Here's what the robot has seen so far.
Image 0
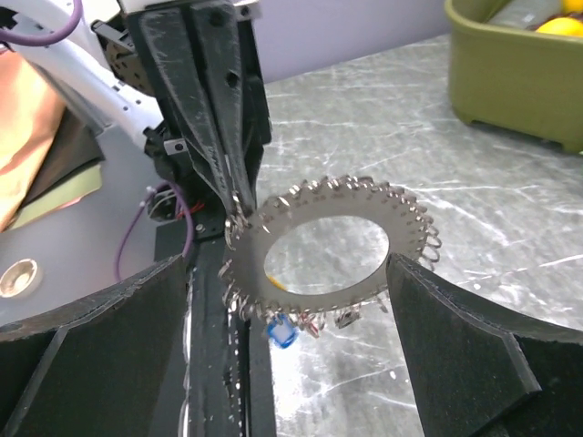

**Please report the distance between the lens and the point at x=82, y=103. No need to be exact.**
Around 732 mm.

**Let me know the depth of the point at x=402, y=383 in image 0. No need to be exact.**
Around 375 mm.

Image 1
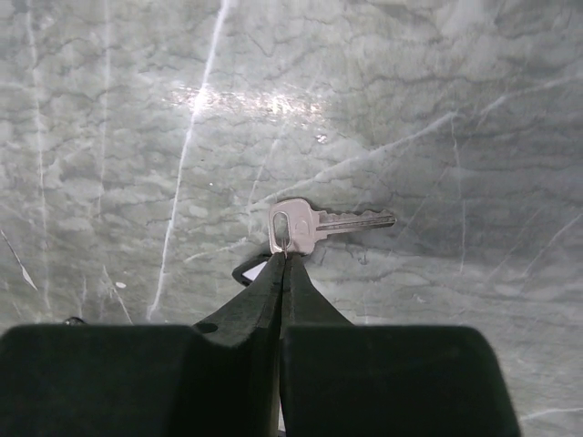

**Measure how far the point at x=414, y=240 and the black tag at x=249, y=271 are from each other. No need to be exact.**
Around 84 mm.

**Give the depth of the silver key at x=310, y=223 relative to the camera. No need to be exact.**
Around 157 mm.

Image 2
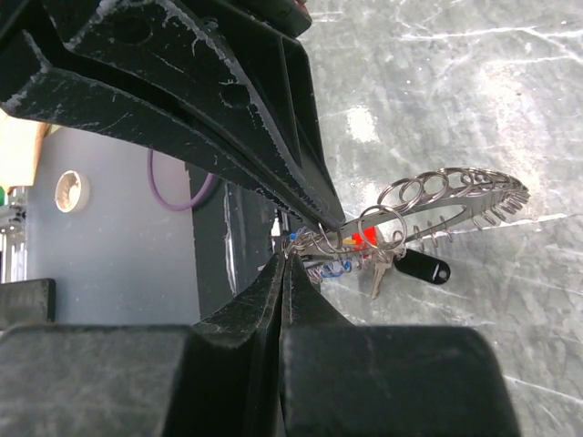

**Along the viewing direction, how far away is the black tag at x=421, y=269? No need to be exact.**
Around 309 mm.

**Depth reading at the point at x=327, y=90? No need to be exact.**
Around 381 mm.

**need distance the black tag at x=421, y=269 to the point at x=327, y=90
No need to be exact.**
Around 207 mm.

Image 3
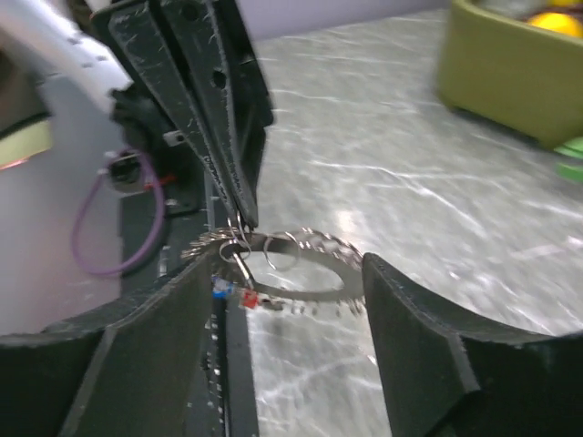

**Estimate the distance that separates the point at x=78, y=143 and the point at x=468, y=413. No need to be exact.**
Around 665 mm.

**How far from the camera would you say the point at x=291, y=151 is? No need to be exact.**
Around 543 mm.

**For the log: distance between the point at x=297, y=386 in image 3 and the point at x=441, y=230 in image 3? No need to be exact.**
Around 260 mm.

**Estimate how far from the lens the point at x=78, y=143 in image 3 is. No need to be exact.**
Around 579 mm.

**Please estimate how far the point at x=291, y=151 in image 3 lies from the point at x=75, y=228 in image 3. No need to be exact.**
Around 329 mm.

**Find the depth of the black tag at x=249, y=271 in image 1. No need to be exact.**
Around 185 mm.

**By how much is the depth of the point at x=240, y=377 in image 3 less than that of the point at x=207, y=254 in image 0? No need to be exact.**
123 mm.

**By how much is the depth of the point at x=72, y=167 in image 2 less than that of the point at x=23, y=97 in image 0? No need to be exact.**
193 mm.

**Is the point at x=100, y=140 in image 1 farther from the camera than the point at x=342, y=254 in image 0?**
No.

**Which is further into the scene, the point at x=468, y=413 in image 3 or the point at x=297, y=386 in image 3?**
The point at x=297, y=386 in image 3.

